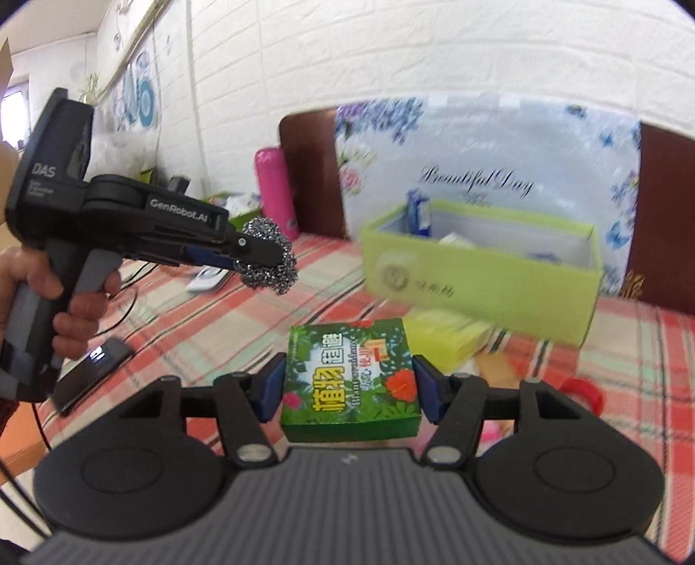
The difference in camera distance, the spot at (109, 79) minus the spot at (575, 334), is 79.3 cm.
The estimated distance from the spot at (557, 400) to the spot at (333, 222) is 58.6 cm.
The z-distance from the camera to the spot at (569, 450) is 4.8 cm.
From the viewpoint of this photo, the spot at (439, 176) is 45.7 cm away.
